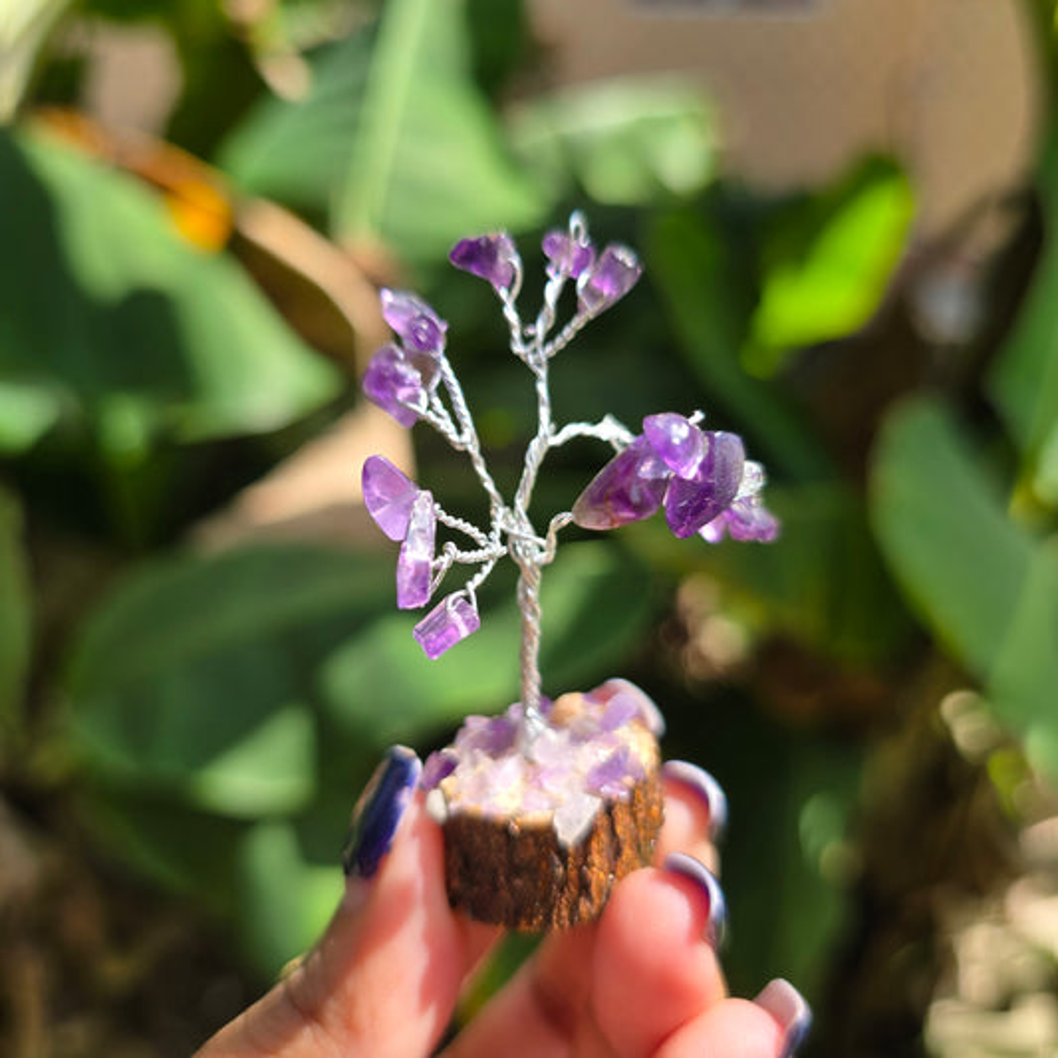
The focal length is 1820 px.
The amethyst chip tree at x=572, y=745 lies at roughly 0.239 m from the camera.
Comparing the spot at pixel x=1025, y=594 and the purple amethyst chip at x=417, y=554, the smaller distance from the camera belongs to the purple amethyst chip at x=417, y=554.
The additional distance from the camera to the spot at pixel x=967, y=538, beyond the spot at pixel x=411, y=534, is 0.139 m.
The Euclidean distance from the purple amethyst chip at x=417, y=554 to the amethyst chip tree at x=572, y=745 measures 0.042 m.
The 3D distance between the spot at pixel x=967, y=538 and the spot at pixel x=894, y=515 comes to 0.016 m.
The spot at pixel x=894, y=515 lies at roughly 0.348 m from the camera.
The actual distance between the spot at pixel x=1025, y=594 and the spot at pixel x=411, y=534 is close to 0.174 m.
